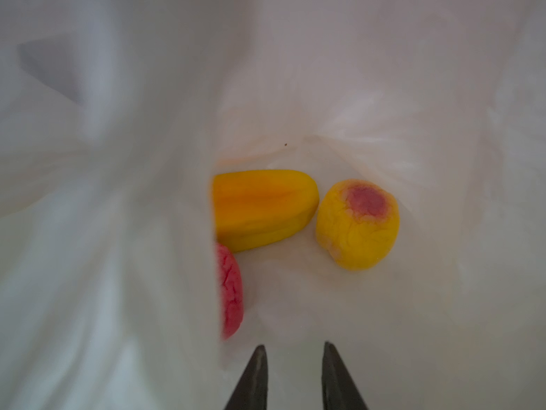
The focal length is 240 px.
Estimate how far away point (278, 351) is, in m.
0.166
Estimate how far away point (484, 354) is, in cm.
17.6
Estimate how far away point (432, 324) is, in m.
0.183
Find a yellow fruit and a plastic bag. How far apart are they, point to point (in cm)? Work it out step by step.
Yellow fruit: pixel (264, 202), depth ≈ 17.6 cm
Plastic bag: pixel (470, 320), depth ≈ 18.6 cm
Difference in the image plane ≈ 18.3 cm
Depth difference = 18.6 - 17.6 = 1.0 cm
Distance = sqrt(difference in the image plane^2 + depth difference^2) = sqrt(18.3^2 + 1.0^2) = 18.3 cm
